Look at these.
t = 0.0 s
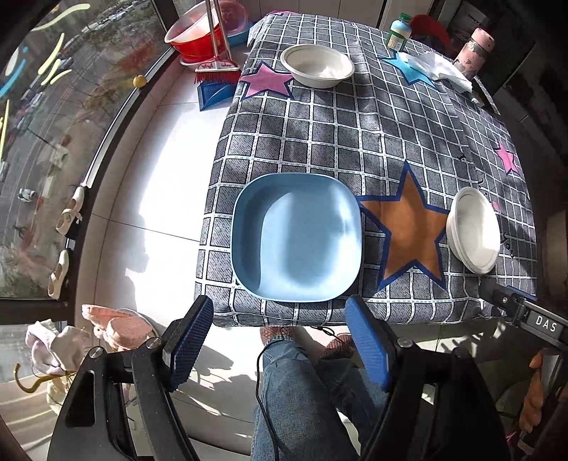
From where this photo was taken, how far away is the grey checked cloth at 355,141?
29.5 centimeters
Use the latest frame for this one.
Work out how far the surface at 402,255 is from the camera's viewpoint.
26.0 centimeters
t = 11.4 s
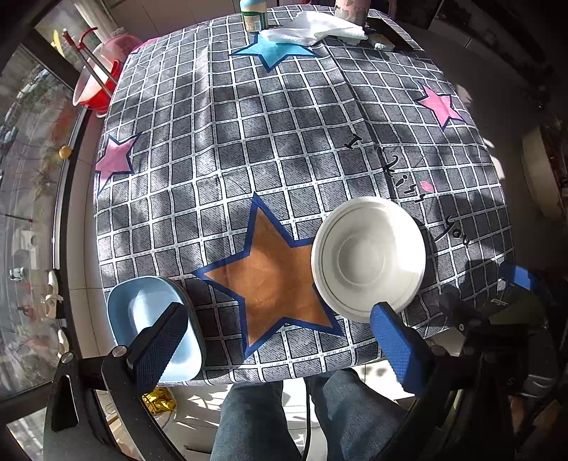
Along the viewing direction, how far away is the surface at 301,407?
75.3 centimeters
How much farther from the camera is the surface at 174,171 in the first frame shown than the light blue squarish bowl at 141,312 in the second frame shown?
65.3 centimeters
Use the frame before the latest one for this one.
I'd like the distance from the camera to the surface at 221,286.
25.8 centimeters
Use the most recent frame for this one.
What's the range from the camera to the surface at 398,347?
7.6 centimeters
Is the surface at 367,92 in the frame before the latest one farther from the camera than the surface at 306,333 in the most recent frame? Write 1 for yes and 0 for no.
1
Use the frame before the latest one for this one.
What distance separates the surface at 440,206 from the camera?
27.5 centimeters
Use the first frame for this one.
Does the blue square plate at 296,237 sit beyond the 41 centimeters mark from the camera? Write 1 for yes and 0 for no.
0
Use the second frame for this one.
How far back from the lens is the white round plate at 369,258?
25.1 centimeters
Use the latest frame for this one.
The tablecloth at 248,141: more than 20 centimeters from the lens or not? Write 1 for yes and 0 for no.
1
